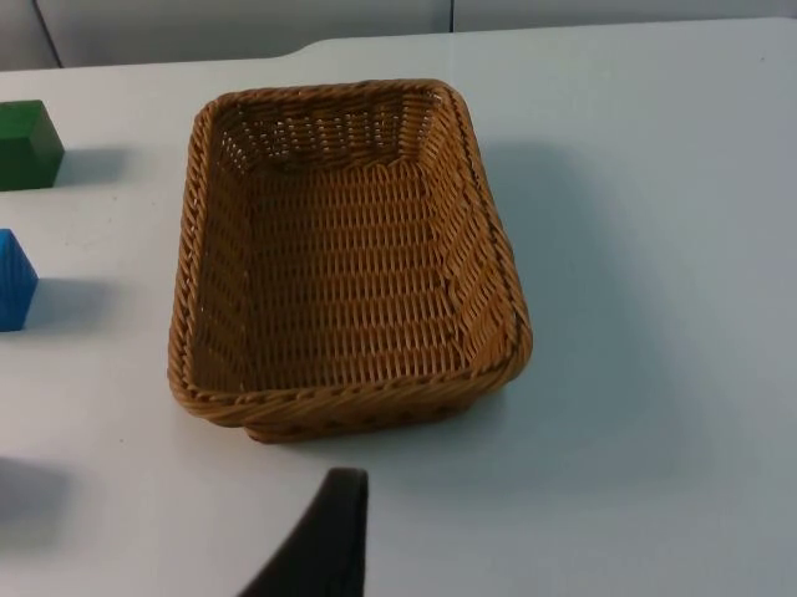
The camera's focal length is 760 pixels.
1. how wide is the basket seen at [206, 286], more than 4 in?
Yes.
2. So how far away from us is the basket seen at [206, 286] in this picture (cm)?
Around 45.1 cm.
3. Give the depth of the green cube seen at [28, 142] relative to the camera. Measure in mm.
Around 578 mm.
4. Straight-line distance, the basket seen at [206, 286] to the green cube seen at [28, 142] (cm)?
Around 23.7 cm.
